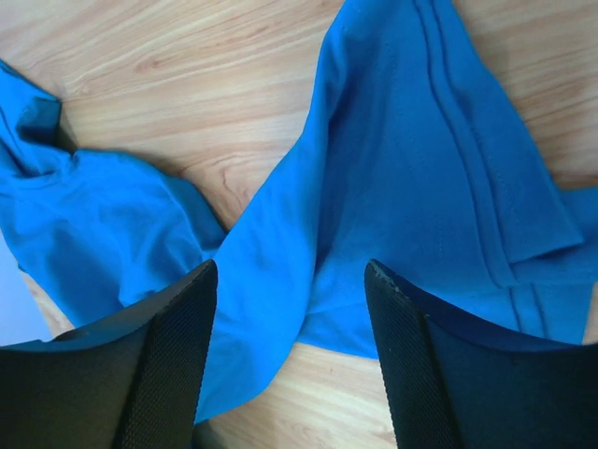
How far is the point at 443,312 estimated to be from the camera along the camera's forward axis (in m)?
0.092

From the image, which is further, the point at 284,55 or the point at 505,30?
the point at 284,55

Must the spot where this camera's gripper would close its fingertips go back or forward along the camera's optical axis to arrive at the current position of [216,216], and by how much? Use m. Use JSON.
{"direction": "forward", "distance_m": 0.083}

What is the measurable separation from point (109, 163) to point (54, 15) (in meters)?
0.109

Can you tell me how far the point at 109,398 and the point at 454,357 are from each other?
65 millimetres

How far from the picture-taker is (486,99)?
0.396 feet

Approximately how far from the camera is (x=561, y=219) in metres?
0.120

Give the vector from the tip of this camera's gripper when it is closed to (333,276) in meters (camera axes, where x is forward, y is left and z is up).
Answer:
(0.027, -0.020, -0.006)

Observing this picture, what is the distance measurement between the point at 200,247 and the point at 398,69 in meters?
0.147

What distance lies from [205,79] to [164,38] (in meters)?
0.035

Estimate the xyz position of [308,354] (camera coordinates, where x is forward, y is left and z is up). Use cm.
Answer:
(23.3, -0.9, -8.5)

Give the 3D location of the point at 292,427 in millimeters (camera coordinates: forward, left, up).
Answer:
(279, 1, -159)

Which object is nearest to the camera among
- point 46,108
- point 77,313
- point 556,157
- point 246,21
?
point 556,157

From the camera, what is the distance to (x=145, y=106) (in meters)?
0.231

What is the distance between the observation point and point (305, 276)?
173mm

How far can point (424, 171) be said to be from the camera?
0.141 metres

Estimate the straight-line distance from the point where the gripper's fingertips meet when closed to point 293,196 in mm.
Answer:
32

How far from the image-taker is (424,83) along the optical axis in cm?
12.9

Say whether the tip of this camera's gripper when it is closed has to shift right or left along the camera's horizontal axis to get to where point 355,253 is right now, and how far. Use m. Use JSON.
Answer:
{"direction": "right", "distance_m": 0.029}

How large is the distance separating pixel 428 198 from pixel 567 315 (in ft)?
0.219

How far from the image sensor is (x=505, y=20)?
0.113 m

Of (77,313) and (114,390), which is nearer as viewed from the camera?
(114,390)

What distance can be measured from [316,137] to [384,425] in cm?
18.0

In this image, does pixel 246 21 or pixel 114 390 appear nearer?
pixel 114 390

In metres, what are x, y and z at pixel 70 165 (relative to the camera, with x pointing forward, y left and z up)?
(0.290, 0.181, 0.047)

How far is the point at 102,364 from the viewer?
0.062 m

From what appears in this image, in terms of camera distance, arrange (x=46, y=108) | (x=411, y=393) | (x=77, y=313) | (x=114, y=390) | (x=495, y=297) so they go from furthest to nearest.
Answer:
(x=77, y=313)
(x=46, y=108)
(x=495, y=297)
(x=411, y=393)
(x=114, y=390)
